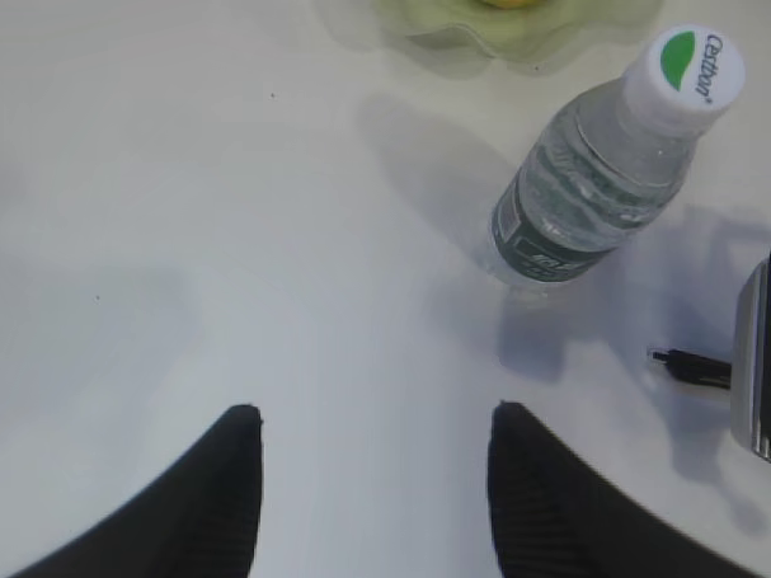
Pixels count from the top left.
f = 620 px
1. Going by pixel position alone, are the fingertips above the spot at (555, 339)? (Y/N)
N
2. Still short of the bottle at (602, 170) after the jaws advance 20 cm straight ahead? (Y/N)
N
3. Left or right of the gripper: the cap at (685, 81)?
right
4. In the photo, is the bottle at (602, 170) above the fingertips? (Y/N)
Y
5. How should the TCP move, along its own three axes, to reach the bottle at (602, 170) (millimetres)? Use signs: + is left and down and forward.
[-84, -29, 129]
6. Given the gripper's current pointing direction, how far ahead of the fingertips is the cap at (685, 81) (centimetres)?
9.8
